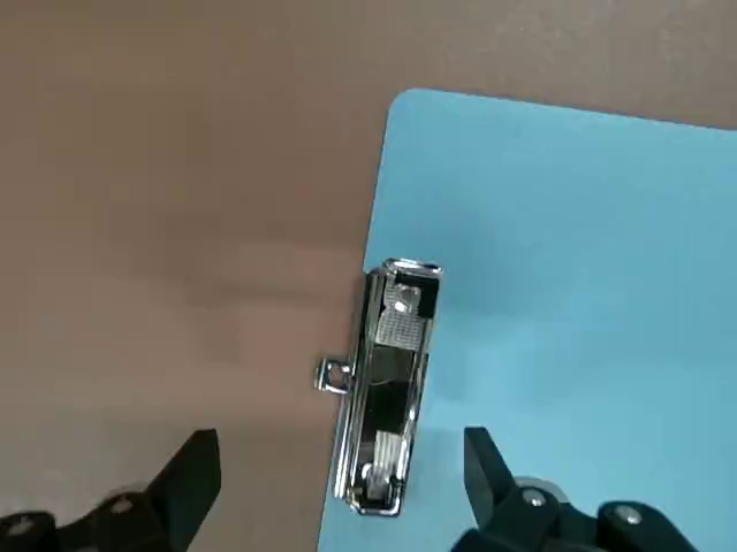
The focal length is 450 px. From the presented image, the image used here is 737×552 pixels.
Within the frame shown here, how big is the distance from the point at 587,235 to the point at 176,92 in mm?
159

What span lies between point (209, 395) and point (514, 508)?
12.5 cm

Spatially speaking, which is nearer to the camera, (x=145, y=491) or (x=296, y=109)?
(x=145, y=491)

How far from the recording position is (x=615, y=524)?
0.089m

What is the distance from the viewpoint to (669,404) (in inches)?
6.25

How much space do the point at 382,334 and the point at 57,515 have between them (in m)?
0.162

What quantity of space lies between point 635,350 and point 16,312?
0.788 feet

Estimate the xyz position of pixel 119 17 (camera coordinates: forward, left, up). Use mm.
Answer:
(164, 93, 97)

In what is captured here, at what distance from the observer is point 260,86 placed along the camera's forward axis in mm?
162

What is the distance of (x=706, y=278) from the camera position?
0.153 meters

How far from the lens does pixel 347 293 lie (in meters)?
0.167

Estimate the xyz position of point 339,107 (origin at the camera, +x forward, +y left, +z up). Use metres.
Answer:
(0.160, 0.011, 0.061)

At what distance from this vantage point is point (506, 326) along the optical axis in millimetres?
162

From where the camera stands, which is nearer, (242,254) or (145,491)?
(145,491)

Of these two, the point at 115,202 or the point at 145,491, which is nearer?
the point at 145,491

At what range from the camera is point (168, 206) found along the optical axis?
6.71 inches

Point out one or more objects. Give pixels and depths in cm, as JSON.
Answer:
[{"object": "clip", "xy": [388, 385], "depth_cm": 16.4}]

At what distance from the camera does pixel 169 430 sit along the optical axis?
17.9 cm
